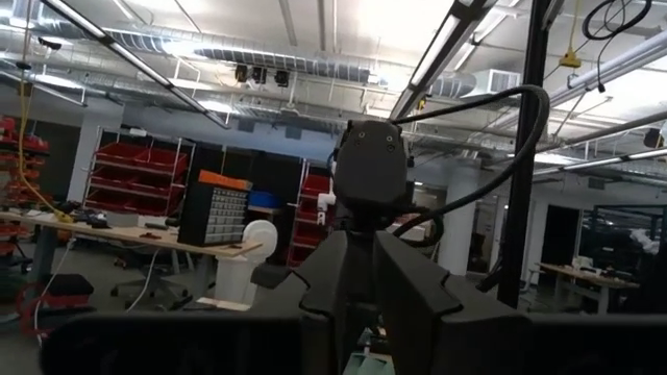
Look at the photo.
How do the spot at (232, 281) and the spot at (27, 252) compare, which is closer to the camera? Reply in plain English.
The spot at (232, 281) is closest.

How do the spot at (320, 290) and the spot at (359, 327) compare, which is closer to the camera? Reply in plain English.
The spot at (320, 290) is closest.

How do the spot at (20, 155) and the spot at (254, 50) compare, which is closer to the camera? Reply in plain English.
The spot at (20, 155) is closest.

